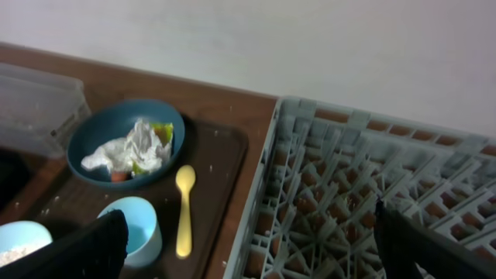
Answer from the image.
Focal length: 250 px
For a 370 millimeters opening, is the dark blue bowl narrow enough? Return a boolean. True
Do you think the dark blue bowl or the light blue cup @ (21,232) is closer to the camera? The light blue cup.
